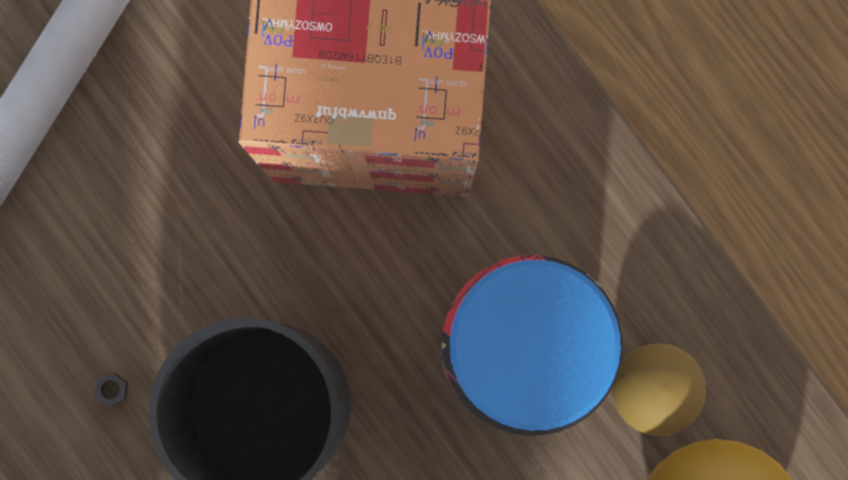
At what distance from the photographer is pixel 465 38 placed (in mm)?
693

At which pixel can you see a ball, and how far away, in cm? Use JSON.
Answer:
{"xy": [659, 389], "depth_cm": 80.1}

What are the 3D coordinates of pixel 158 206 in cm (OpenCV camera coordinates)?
(-11.8, -1.5, 84.6)

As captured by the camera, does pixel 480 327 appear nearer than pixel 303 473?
Yes

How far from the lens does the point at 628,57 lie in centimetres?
149.8

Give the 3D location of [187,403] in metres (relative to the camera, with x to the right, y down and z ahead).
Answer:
(-0.102, 0.071, 0.822)

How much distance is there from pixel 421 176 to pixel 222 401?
5.81 inches

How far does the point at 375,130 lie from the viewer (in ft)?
2.266

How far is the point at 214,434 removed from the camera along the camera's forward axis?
83.5 centimetres

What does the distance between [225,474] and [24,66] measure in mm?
197

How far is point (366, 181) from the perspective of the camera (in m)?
0.808

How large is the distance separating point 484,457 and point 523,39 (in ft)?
0.612

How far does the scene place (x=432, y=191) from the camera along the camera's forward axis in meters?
0.831

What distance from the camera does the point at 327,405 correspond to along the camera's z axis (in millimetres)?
836

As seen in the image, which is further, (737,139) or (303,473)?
(737,139)

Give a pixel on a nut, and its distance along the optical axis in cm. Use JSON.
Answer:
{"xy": [101, 394], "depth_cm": 83.4}

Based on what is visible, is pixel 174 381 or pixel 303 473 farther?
pixel 303 473

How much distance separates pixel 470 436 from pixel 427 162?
0.174m

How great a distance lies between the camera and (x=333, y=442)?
0.727 meters
